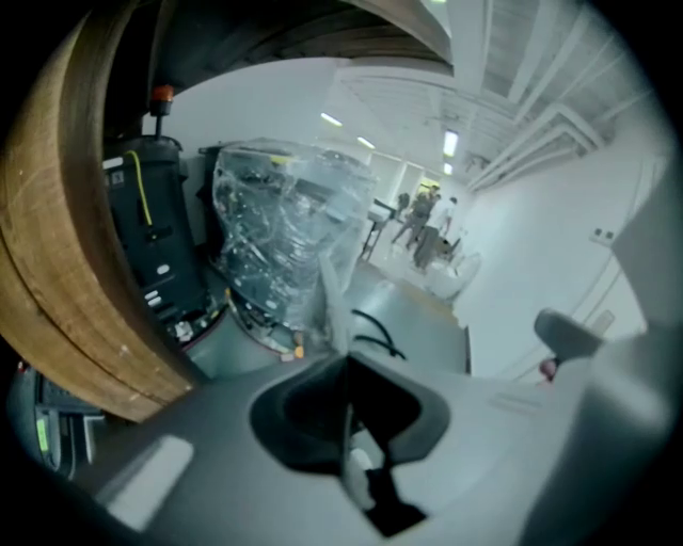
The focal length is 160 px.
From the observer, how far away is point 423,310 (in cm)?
172.8

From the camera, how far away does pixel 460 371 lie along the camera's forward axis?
44.33 inches

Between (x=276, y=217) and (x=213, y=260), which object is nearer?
(x=276, y=217)

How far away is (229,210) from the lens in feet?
1.62

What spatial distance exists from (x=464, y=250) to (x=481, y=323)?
2.42 metres

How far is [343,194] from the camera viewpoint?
0.49 meters

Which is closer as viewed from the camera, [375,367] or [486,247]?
[375,367]

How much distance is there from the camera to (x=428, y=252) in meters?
3.10

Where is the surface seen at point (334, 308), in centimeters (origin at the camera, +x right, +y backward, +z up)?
(-0.6, -12.3, -2.8)

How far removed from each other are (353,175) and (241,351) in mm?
1083

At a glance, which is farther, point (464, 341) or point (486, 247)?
point (486, 247)

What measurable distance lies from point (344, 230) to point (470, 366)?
1624 mm

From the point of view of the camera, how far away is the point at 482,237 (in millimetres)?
2444

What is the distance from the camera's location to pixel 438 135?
2.53 metres

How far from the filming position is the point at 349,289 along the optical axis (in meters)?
1.60

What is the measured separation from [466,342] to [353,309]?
4.342 feet

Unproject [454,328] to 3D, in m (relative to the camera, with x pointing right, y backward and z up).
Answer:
(1.329, -1.633, -0.673)
